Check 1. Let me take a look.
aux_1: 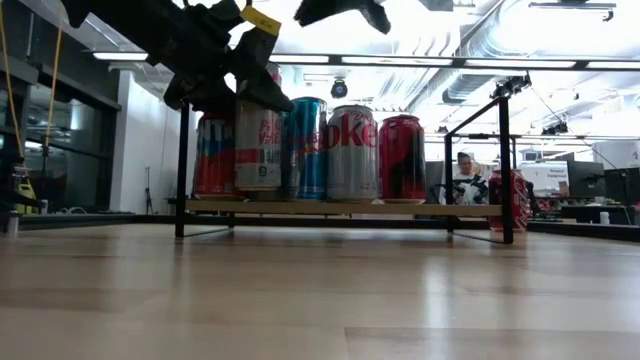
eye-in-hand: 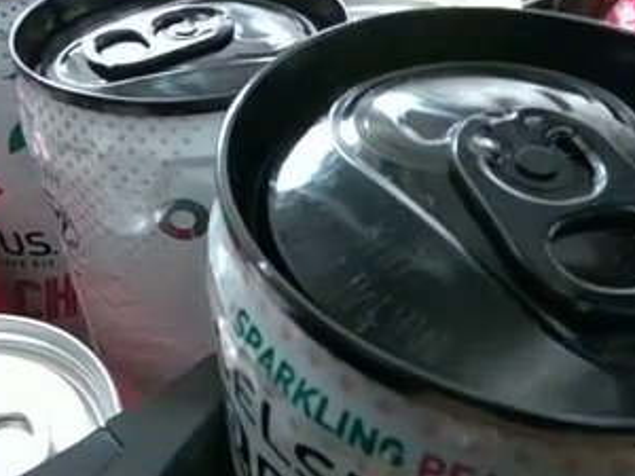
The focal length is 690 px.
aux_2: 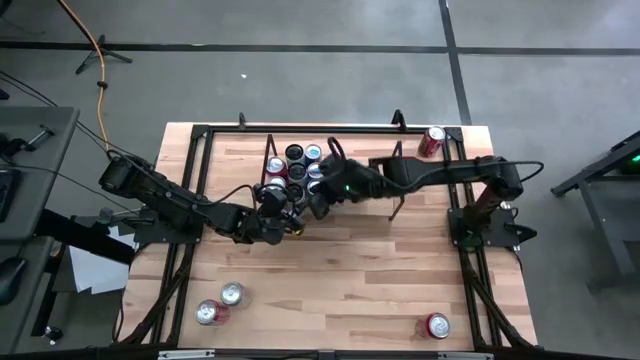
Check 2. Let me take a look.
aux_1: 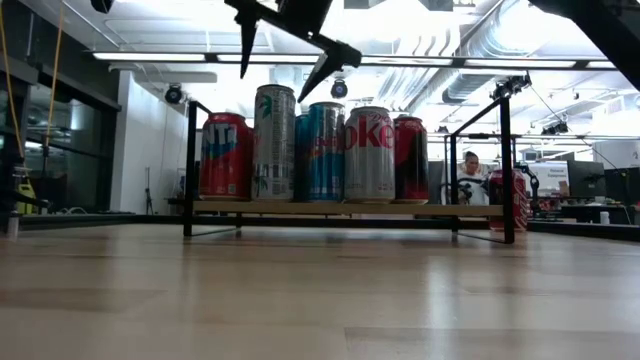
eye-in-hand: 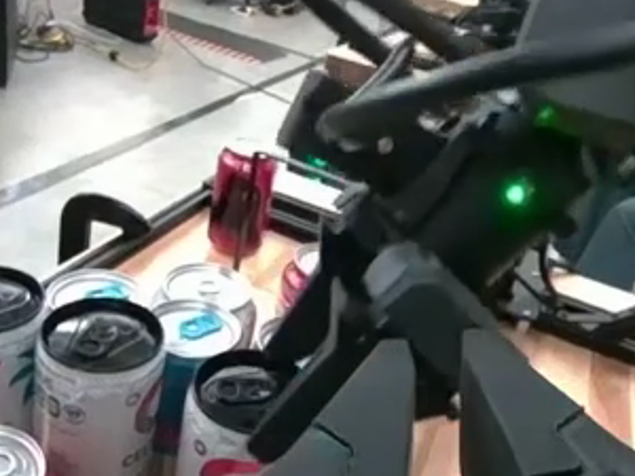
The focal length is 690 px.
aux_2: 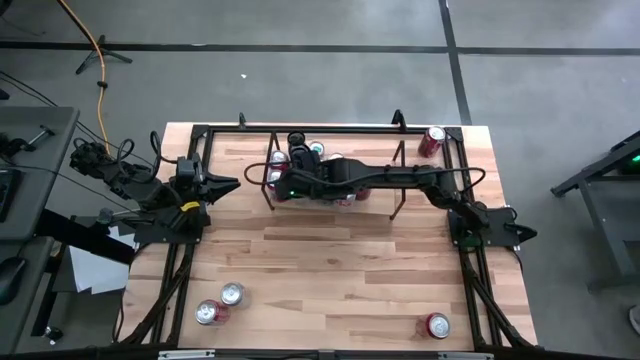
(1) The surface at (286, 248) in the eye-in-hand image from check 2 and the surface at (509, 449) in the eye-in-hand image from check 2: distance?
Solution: Around 767 millimeters
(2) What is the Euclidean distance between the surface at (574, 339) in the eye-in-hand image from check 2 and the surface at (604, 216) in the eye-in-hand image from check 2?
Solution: Around 1321 millimeters
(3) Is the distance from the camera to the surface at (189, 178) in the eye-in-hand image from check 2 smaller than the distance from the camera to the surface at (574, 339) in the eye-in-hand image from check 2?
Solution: No
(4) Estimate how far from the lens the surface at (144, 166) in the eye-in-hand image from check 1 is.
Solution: Around 104 millimeters
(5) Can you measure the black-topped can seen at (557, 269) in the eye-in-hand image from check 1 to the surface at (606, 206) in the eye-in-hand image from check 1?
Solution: Around 11 millimeters
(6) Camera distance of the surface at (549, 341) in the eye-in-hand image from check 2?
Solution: Around 762 millimeters
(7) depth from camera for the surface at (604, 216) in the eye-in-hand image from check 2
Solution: Around 1961 millimeters
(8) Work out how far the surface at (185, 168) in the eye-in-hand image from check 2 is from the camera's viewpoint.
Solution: Around 3100 millimeters
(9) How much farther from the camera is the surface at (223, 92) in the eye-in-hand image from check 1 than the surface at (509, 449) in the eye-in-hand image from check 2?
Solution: 36 millimeters
